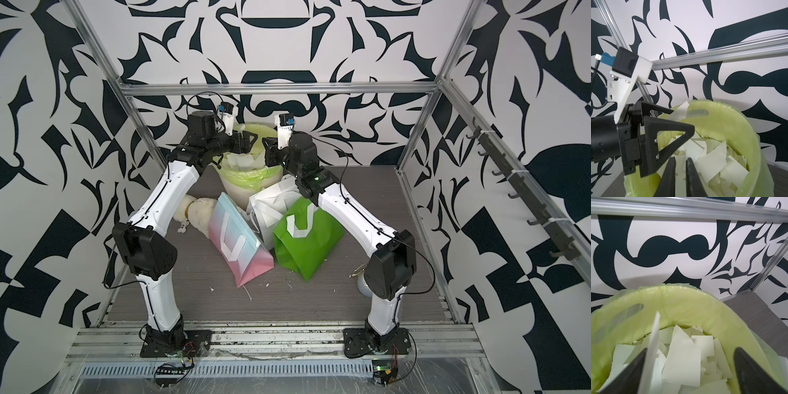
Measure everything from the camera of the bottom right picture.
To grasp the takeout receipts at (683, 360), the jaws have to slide left.
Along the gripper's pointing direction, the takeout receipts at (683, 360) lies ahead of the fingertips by 74 mm.
